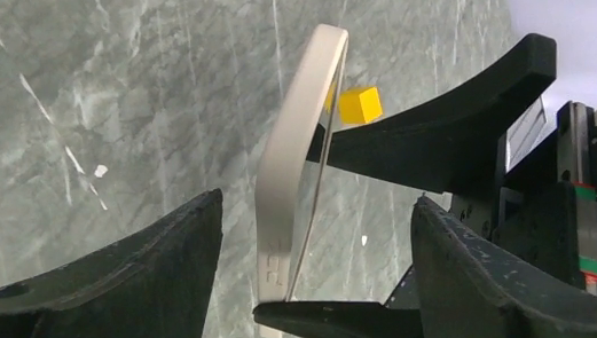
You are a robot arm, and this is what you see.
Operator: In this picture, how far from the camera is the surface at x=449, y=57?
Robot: 21.4 in
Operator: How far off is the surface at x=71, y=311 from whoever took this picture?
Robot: 2.8 in
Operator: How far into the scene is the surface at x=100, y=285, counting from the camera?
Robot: 3.3 in
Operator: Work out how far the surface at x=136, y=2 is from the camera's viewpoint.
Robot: 11.1 in
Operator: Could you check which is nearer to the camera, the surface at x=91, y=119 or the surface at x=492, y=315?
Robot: the surface at x=492, y=315
